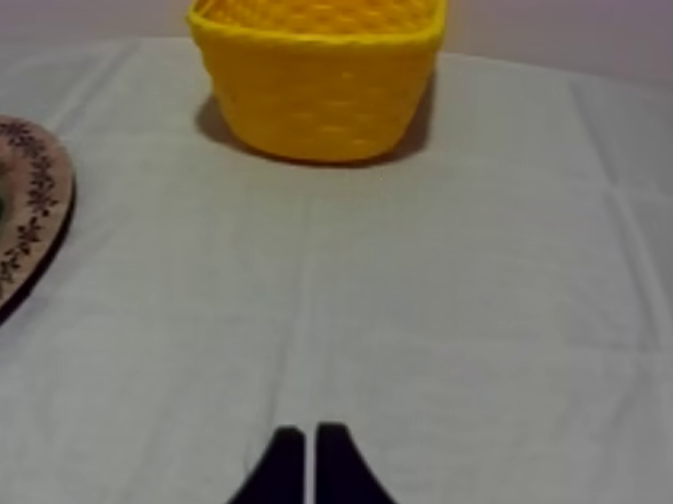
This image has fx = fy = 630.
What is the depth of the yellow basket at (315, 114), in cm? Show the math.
True size: about 15.1 cm
Edges: (211, 82), (429, 82)
Apparent size = 429 - 211 = 218 px
Distance from the camera = focal length * true size / apparent size = 630 * 15.1 / 218 = 43.6 cm
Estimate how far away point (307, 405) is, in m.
0.304
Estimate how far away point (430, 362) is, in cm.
32.5
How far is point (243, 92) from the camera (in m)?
0.398
